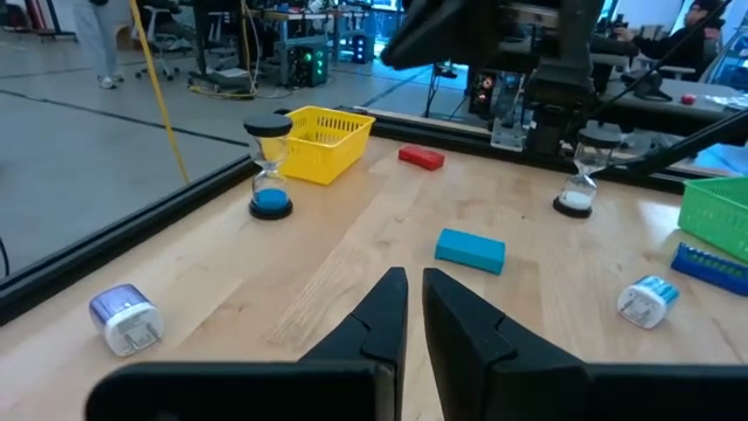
the blue roll relative to gripper ... 7.8 inches to the right, then 4.2 inches down, then 6.1 inches forward.
approach-axis distance from fingertips to the blue rectangle ... 8.7 inches.
required lateral move for the blue rectangle ... Right.
